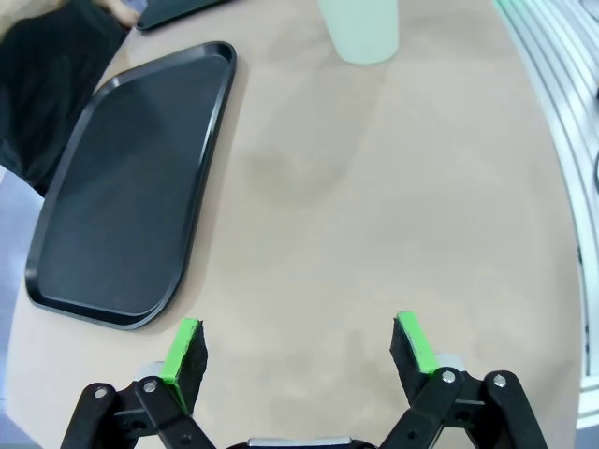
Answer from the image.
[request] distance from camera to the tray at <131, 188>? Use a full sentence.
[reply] The photo places the tray at <131, 188> at a depth of 32.7 cm.
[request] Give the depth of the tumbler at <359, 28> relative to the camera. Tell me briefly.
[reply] The tumbler at <359, 28> is at a depth of 26.1 cm.
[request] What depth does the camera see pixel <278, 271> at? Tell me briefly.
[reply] The camera is separated from pixel <278, 271> by 24.9 cm.
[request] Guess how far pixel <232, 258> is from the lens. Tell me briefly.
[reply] The depth of pixel <232, 258> is 26.4 cm.
